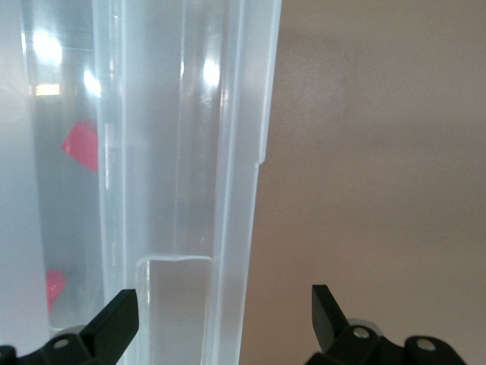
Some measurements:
From fingertips to the red block at (80, 144), what's the distance? -> roughly 21.6 centimetres
